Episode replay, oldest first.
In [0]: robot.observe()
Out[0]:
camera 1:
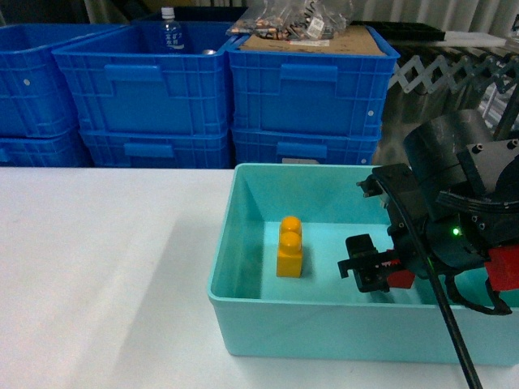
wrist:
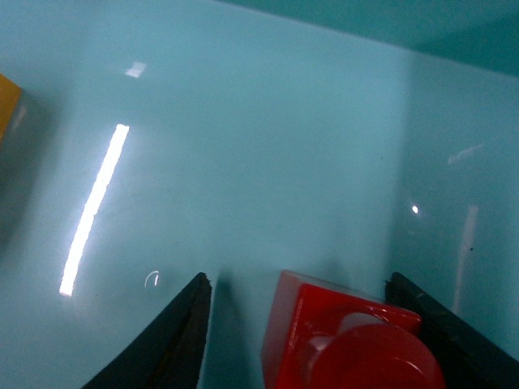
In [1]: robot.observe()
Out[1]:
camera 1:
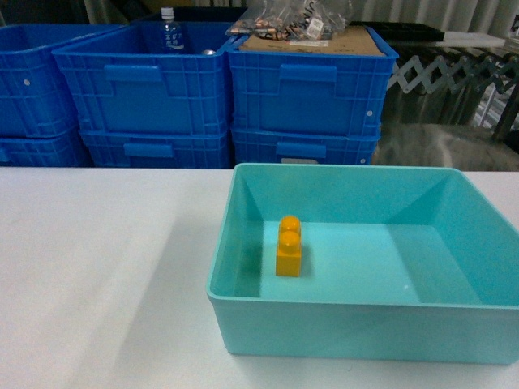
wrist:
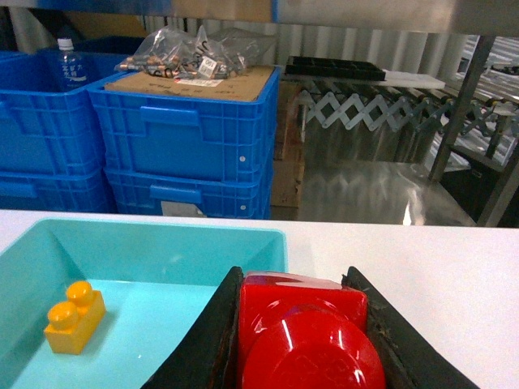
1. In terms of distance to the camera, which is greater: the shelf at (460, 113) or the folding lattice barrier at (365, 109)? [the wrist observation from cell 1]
folding lattice barrier
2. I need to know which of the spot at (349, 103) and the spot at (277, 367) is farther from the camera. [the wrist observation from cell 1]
spot at (349, 103)
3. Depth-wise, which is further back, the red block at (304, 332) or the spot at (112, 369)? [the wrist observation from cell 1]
spot at (112, 369)
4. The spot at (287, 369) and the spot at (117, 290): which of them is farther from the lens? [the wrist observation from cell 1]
spot at (117, 290)
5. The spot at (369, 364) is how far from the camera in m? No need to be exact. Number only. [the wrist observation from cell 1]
0.07
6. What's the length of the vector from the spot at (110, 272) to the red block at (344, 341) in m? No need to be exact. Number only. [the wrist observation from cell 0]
0.08
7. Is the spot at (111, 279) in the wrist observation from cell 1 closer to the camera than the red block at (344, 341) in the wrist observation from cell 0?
No.
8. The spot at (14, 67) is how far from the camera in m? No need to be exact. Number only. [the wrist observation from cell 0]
0.12
